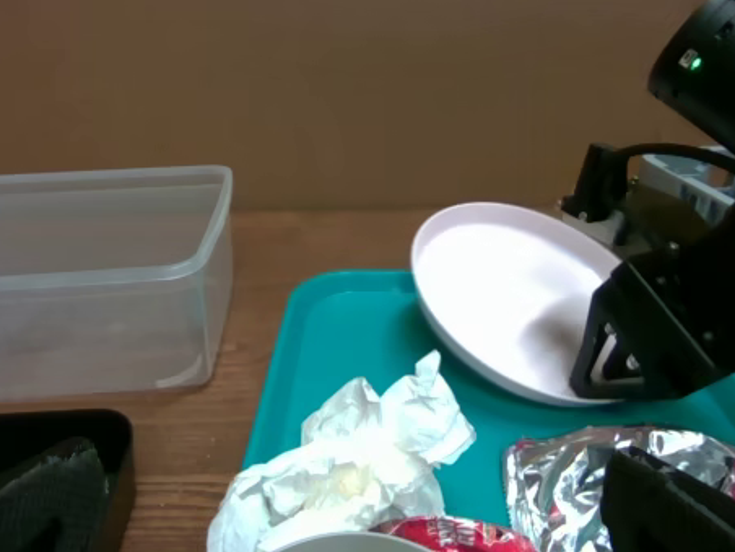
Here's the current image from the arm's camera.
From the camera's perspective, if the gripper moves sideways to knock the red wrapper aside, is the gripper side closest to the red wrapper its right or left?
right
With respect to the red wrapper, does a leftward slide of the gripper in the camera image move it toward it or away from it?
away from it
